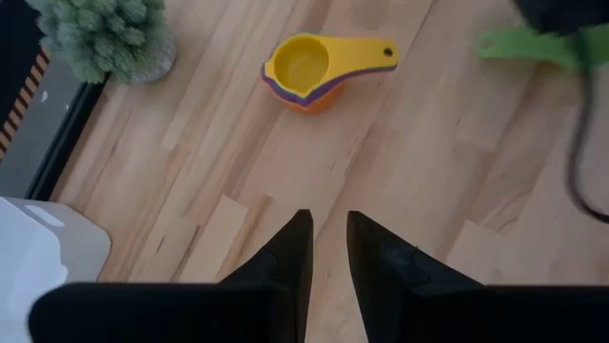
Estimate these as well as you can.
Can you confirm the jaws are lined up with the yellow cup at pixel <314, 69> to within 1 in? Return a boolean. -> false
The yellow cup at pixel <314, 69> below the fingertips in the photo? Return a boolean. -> false
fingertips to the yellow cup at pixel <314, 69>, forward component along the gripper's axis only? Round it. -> approximately 27 cm
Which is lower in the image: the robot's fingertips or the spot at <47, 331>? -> the spot at <47, 331>
